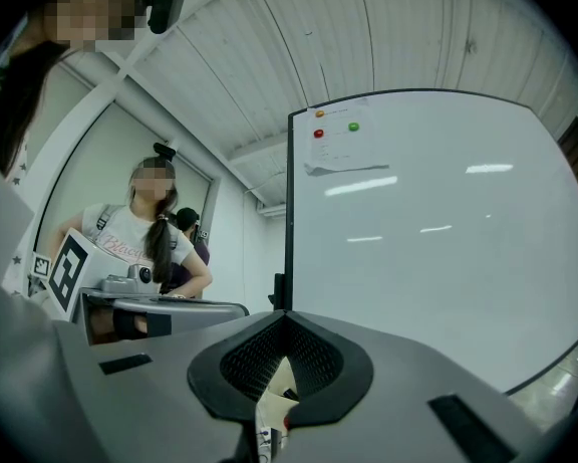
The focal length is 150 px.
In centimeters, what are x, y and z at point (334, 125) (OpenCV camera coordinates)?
(13.9, -32.2, 39.7)

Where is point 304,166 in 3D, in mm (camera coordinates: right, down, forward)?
(42, -175, 388)

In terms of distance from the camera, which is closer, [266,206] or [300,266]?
[300,266]

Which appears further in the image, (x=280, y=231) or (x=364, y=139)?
(x=280, y=231)

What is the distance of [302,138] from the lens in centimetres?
42.7

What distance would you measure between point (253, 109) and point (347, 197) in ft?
5.992

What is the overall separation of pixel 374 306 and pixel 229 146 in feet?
7.539

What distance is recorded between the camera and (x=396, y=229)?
0.844 feet

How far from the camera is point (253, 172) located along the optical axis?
2.169 meters

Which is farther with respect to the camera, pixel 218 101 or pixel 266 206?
pixel 266 206

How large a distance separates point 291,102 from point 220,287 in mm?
2416

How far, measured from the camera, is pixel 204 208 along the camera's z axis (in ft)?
6.229

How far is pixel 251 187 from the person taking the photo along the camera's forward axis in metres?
2.379

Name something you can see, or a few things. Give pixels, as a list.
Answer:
- whiteboard (445, 239)

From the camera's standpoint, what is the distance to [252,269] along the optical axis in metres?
2.456

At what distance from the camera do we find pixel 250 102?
1376 mm

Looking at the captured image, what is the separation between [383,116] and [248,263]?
94.91 inches

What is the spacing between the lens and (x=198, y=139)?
1.552m
